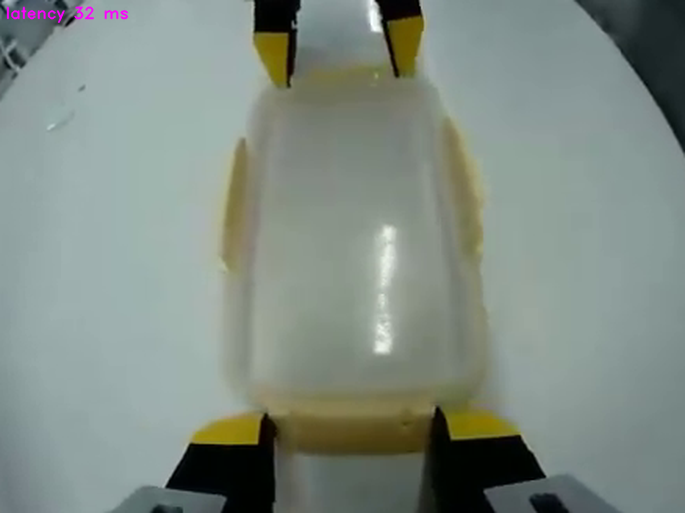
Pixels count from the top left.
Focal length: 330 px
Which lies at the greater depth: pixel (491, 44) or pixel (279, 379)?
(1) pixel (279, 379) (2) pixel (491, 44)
(2)
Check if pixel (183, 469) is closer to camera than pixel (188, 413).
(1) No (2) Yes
(2)
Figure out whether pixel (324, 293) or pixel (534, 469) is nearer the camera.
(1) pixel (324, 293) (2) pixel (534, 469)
(2)
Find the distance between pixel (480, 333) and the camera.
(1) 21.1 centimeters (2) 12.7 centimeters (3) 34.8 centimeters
(2)
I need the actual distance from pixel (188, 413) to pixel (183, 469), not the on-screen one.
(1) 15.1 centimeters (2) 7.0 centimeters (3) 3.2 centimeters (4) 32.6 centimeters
(2)
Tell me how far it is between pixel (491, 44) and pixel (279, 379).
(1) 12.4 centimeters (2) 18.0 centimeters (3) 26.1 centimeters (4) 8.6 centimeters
(3)
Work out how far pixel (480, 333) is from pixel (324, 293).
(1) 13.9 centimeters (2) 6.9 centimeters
(2)
